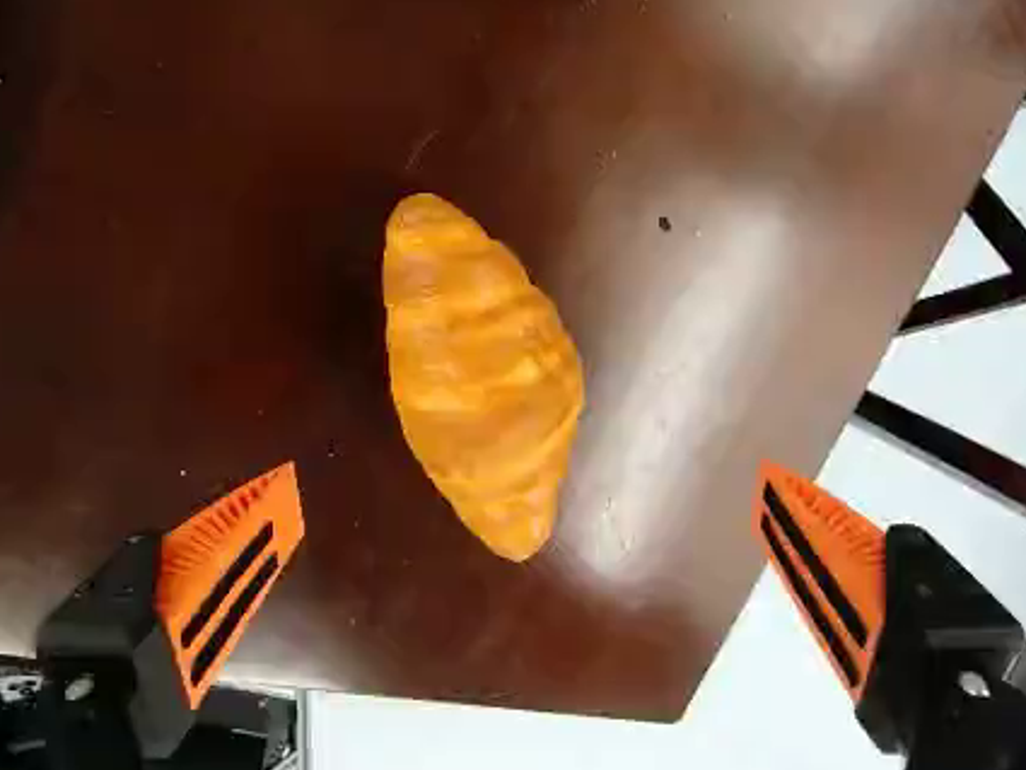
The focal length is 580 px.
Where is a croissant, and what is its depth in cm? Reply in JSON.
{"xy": [484, 377], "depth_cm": 18.4}
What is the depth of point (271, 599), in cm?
22.7
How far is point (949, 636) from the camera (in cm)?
10.4
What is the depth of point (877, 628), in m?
0.116
